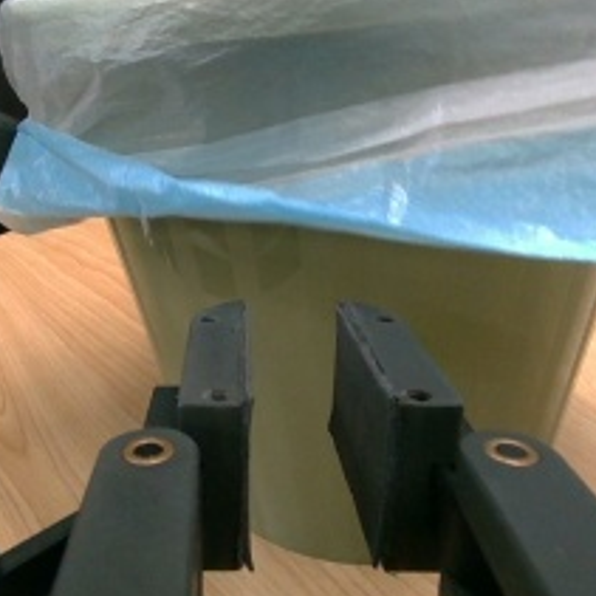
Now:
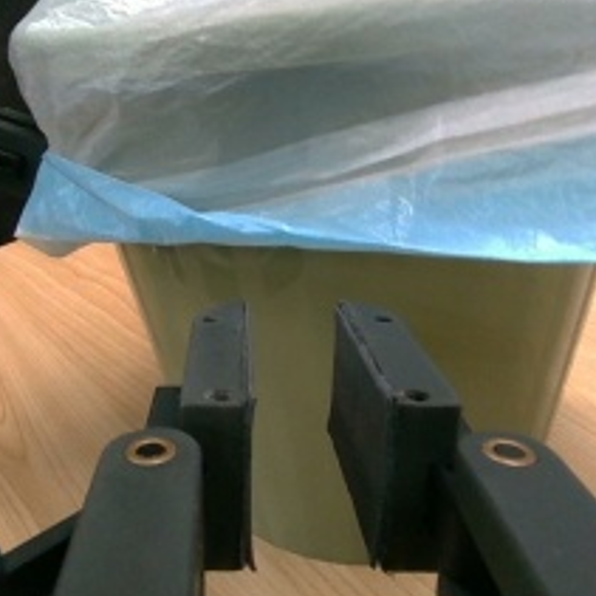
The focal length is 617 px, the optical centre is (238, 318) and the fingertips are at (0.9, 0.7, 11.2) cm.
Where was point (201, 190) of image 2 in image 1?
[187, 167]
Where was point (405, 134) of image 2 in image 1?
[403, 117]
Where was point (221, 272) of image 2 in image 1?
[216, 261]
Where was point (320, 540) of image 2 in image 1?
[322, 540]
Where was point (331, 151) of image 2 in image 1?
[324, 132]
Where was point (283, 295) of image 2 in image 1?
[281, 289]
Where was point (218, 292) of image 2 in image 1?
[213, 283]
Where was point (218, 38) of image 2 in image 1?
[207, 6]
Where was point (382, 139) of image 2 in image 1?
[379, 122]
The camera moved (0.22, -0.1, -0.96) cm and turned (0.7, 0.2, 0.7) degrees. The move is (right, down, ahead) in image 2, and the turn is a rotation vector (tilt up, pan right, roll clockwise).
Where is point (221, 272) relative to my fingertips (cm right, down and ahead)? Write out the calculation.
Match in image 1: (216, 261)
Lens distortion: small
Without the rotation = (216, 261) rotated by (-0.7, -0.2, -0.7) degrees = (213, 269)
Disparity in x = 213 - 221 = -8 px, too small to triangulate
Estimated depth ~ 18.7 cm
Right of the camera = (x - centre x) * depth / focal length = (221 - 238) * 18.7 / 617 = -0.5 cm
Down from the camera = (y - centre y) * depth / focal length = (272 - 318) * 18.7 / 617 = -1.4 cm
Offset = (right, down, depth) - fingertips = (-0.5, -1.4, 18.7) - (0.9, 0.7, 11.2) = (-1.4, -2.1, 7.5) cm
Between the fingers? no
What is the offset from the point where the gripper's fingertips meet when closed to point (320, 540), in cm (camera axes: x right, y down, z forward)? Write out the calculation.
Match in image 1: (322, 540)
Lens distortion: small
Without the rotation = (322, 540) rotated by (-0.7, -0.2, -0.7) degrees = (323, 547)
Disparity in y = 547 - 540 = 7 px, too small to triangulate
Estimated depth ~ 23.3 cm
Right of the camera = (x - centre x) * depth / focal length = (320 - 238) * 23.3 / 617 = 3.1 cm
Down from the camera = (y - centre y) * depth / focal length = (540 - 318) * 23.3 / 617 = 8.4 cm
Offset = (right, down, depth) - fingertips = (3.1, 8.4, 23.3) - (0.9, 0.7, 11.2) = (2.2, 7.7, 12.1) cm
Between the fingers? no
